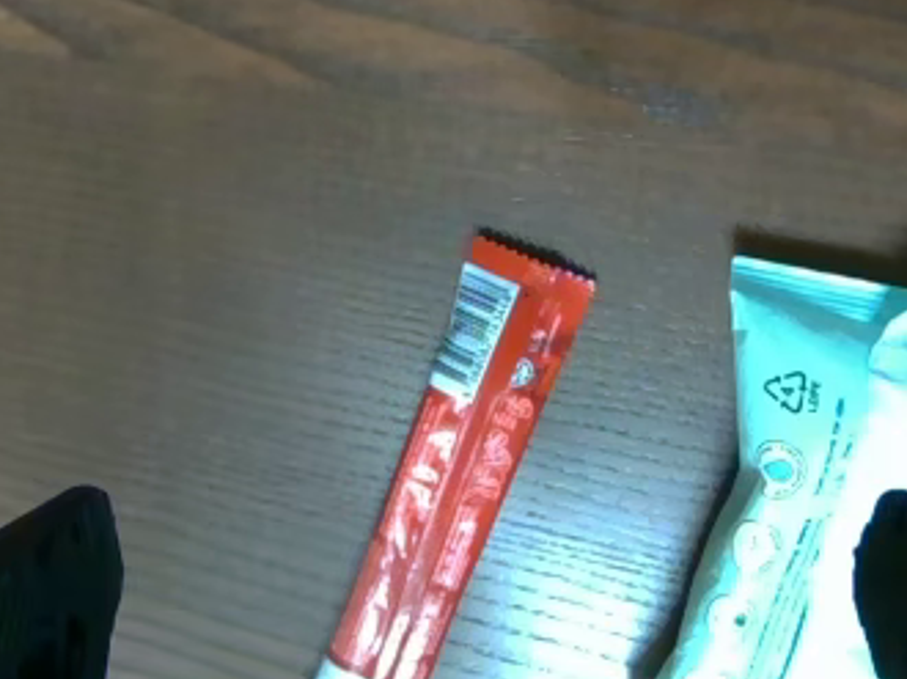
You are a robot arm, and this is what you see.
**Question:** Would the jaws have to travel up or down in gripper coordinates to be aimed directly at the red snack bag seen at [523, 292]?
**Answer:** down

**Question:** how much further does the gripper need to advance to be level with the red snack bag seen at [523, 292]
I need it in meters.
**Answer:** 0.126

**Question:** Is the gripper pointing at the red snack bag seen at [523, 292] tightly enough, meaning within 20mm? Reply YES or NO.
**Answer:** NO

